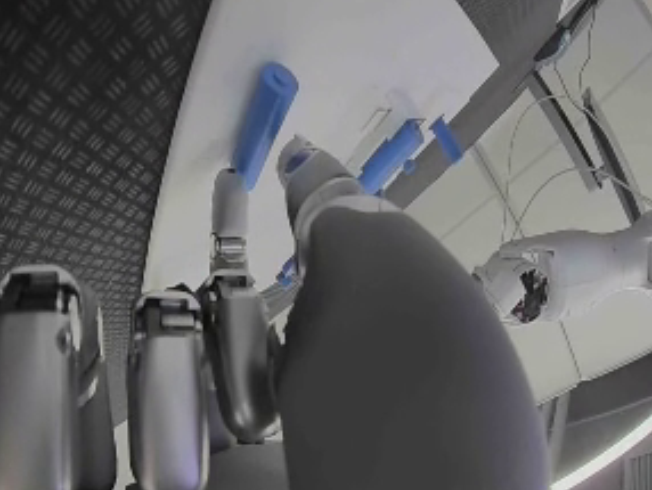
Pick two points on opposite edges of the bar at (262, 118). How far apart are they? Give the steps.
True span ≈ 4.0 cm
Edges: (239, 171), (284, 69)
Apparent span = sqrt((284 - 239)^2 + (171 - 69)^2) = 111 px
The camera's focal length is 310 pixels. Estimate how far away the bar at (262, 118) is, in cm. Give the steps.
Distance = focal length * true span / apparent span = 310 * 4.0 / 111 = 11.2 cm
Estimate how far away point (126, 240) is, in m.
0.142
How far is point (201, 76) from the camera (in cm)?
9.0
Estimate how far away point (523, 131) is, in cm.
115.8
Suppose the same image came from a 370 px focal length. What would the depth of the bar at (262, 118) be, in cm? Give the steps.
Distance = focal length * true span / apparent span = 370 * 4.0 / 111 = 13.3 cm
